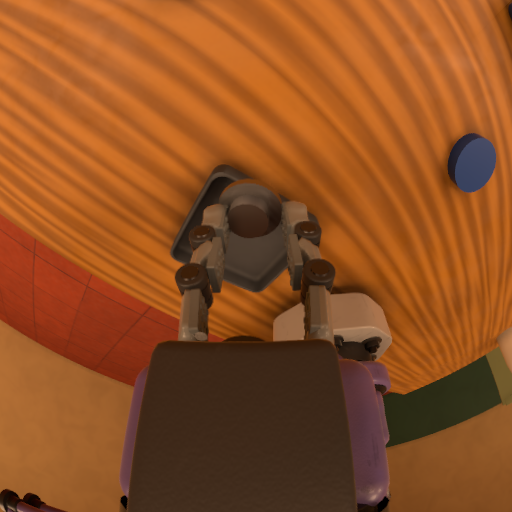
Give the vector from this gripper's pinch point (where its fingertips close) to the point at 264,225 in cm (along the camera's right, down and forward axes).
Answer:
(0.5, -0.3, 0.1)

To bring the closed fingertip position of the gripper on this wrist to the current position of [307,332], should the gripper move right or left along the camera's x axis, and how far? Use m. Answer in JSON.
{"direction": "right", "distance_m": 0.018}

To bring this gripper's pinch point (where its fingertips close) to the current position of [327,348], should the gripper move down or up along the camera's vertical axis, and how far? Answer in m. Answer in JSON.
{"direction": "down", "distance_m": 0.028}

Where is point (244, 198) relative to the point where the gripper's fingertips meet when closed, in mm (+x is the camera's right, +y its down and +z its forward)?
(-6, -16, -3)

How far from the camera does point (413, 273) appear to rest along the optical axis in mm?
267

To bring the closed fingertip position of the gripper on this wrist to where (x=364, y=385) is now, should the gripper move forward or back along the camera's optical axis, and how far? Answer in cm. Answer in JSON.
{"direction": "back", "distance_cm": 7.9}

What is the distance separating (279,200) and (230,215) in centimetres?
2.7

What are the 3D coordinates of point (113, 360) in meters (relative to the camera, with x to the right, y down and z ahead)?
(-1.686, 1.236, 2.493)

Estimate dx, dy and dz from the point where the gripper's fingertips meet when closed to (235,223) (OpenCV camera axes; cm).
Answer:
(-1.1, -0.4, 0.2)

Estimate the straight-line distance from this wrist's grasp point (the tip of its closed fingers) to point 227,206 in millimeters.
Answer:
20

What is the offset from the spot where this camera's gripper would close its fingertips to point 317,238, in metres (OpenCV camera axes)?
(0.028, 0.005, -0.018)

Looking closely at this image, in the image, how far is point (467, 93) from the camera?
4.83 inches

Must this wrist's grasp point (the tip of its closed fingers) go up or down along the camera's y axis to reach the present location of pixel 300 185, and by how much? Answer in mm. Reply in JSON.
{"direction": "up", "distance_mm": 43}

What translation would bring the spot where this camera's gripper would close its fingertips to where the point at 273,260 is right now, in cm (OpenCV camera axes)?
(1.7, 1.7, 11.6)

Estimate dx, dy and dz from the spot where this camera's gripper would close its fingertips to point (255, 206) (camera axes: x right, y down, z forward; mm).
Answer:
(0, -11, -6)

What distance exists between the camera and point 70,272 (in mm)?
1431

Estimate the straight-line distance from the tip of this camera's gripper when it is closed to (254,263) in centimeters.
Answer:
12.2

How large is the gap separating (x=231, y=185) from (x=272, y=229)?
1.36 inches

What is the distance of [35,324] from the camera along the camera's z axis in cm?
207.7

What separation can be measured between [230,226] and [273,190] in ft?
0.097
